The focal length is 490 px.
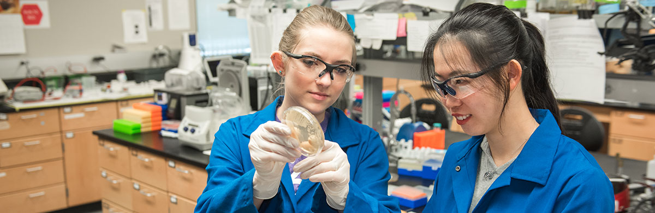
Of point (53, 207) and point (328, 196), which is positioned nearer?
point (328, 196)

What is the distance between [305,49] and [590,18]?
1115 mm

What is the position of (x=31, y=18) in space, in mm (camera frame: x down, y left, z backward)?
(-913, 3063, -5102)

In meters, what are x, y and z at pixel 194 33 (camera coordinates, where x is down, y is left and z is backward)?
(-0.91, 1.66, -6.13)

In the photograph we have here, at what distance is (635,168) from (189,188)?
235cm

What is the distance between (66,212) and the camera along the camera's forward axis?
4.45 metres

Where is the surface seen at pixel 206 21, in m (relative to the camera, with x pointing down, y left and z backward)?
(-1.15, 1.63, -6.64)

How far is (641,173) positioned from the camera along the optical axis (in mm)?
2447

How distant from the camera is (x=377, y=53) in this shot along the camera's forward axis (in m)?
2.40

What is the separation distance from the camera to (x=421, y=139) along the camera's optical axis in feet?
8.03

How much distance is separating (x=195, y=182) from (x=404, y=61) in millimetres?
1307

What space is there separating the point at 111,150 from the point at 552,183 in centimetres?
287

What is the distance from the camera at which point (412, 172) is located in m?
2.34

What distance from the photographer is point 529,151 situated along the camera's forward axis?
1086 mm

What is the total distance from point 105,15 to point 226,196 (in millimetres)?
5225

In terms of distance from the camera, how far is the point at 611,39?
6.42 ft

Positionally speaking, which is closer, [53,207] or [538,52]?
[538,52]

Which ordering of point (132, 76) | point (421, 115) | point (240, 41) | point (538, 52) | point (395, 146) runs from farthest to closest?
point (240, 41) → point (132, 76) → point (421, 115) → point (395, 146) → point (538, 52)

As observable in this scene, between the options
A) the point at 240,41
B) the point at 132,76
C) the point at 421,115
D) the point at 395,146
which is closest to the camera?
the point at 395,146

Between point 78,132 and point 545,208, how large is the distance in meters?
4.34

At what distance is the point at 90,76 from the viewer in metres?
5.22

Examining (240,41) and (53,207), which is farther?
(240,41)

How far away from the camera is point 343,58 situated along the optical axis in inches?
47.9
